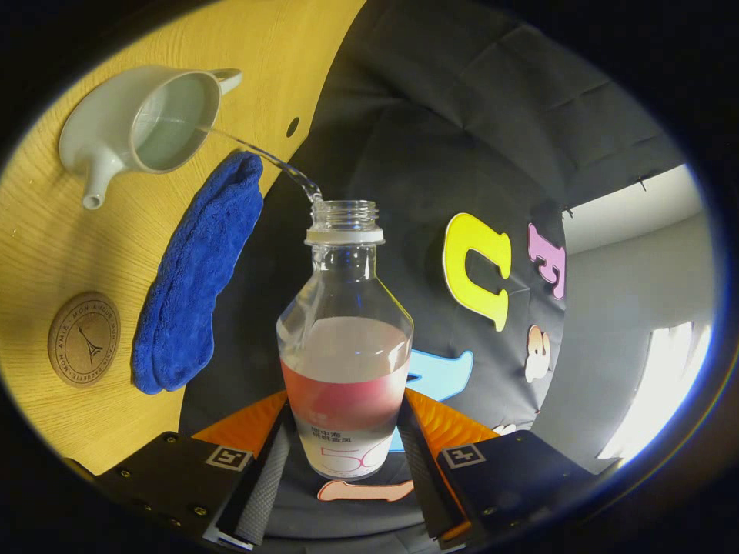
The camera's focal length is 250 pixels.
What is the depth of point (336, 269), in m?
0.09
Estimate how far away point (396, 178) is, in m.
0.62
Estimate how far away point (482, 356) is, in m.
0.59
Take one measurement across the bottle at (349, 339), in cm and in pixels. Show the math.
Real span ≈ 5.3 cm
Endpoints: (276, 332), (410, 346)
Span in the image = √((410 − 276)² + (346 − 332)²) = 135 px
